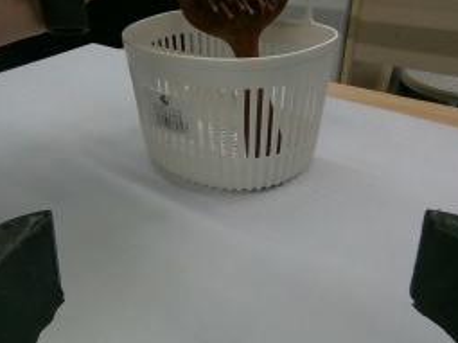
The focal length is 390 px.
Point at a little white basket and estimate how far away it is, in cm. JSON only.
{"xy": [218, 101], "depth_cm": 24.8}
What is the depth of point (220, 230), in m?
0.262
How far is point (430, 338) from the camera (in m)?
0.189
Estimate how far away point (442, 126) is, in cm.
36.4
